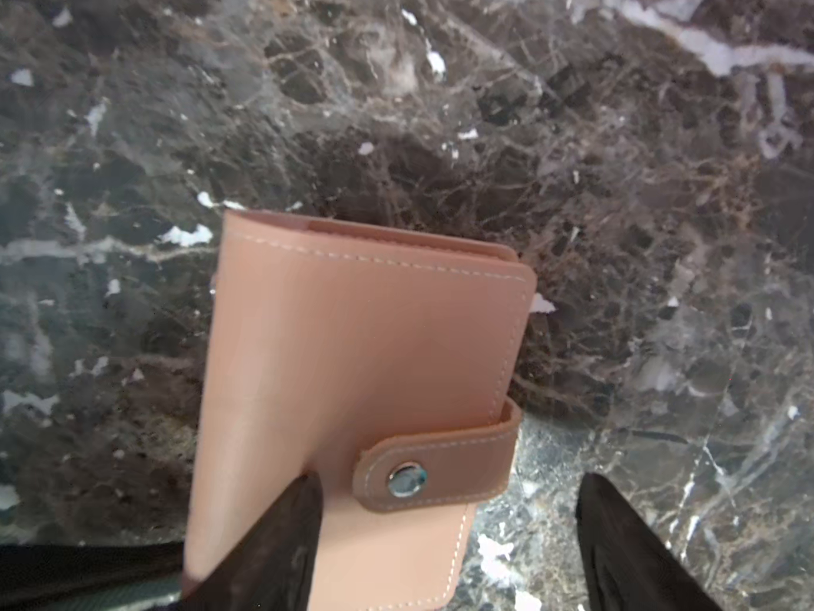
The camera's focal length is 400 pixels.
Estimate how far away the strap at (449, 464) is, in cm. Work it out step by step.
Real size ~ 4.2 cm
Edge pixels: (355, 497), (516, 441)
Apparent size = sqrt((516 - 355)**2 + (497 - 441)**2) = 170 px
Distance from the camera = focal length * real size / apparent size = 400 * 4.2 / 170 = 9.9 cm
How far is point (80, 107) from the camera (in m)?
0.11
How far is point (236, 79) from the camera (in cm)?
11.1
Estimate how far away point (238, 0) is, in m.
0.11
